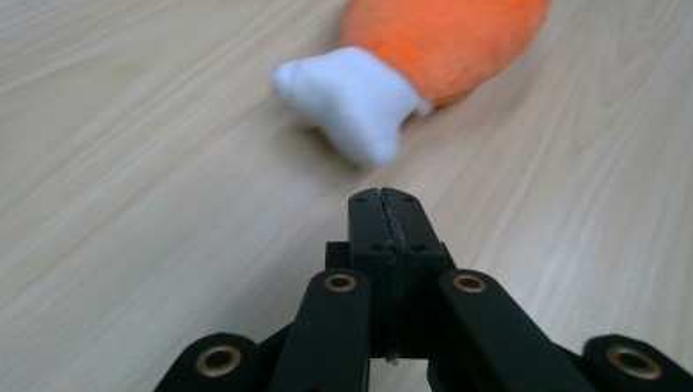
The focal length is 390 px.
(1) The surface at 514,133 vs the surface at 18,302, which is nearer the lens?
Solution: That's the surface at 18,302.
(2) Camera-to-surface at 521,231 range? Roughly is fine.
Solution: The surface at 521,231 sits about 6 inches away.
(3) what depth is the surface at 118,2 at
Roughly is fine.
Solution: 7 inches or so.
(4) Checking: how far is the surface at 542,87 from my camera right now? Roughly is fine.
Solution: That's 8 inches.
(5) The surface at 638,385 closer than the surface at 121,11? Yes or no?
Solution: yes
(6) I need the actual distance from the surface at 638,385 to the surface at 118,2, not the on-screen one. Roughly is fine.
Solution: Somewhere around 9 inches.
